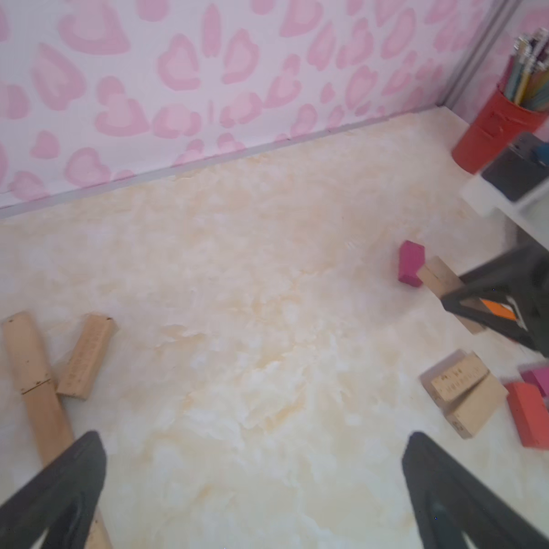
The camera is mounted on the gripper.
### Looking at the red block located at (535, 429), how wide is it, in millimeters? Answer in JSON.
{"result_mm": 35}

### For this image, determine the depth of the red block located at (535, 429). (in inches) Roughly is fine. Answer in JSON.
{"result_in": 12}

